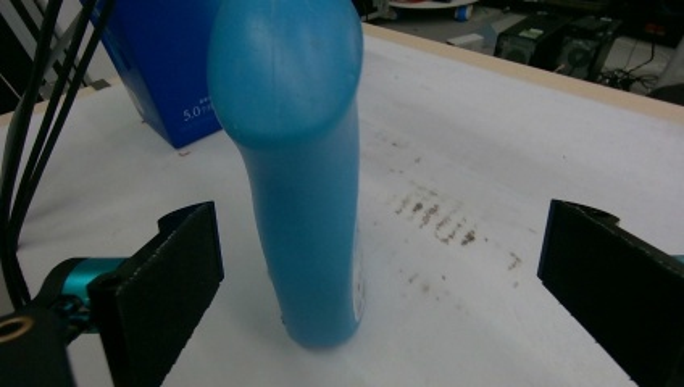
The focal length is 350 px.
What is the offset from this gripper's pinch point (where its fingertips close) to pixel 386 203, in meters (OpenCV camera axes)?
(0.027, 0.002, 0.168)

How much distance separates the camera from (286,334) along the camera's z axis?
0.672 feet

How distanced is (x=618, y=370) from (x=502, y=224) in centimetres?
10.6

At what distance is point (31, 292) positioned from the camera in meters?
0.234

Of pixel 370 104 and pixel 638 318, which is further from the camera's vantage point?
pixel 370 104

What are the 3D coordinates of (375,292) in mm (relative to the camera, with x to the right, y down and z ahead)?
(21, 63, 222)

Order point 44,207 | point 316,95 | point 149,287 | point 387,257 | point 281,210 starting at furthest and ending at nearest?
point 44,207
point 387,257
point 281,210
point 316,95
point 149,287

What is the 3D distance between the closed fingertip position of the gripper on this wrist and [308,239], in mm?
34

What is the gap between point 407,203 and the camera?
279 mm

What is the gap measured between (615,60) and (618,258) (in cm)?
233.7

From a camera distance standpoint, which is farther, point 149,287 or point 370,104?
point 370,104

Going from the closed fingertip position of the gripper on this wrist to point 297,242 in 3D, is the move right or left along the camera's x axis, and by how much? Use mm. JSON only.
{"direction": "left", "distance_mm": 26}

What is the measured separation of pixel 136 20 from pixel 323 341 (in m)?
0.277

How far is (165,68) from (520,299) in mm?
328

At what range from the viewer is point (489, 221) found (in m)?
0.261

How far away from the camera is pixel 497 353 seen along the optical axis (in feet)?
0.625

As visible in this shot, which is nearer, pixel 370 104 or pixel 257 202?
pixel 257 202

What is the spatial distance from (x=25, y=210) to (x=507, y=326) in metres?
0.345

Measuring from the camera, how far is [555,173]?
0.298 meters

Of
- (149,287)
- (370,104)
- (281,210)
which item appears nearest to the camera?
(149,287)

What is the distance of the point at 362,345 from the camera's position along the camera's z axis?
0.198 m

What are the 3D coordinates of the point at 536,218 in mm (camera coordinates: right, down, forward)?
(146, 19, 261)

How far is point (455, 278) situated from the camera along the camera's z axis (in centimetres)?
22.7

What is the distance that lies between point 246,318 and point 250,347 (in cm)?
1.9

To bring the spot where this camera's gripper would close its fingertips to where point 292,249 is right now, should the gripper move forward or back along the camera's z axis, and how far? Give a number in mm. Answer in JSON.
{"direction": "forward", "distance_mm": 27}

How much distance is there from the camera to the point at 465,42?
1910mm

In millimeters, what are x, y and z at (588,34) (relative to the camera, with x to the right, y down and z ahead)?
(991, -637, 1399)
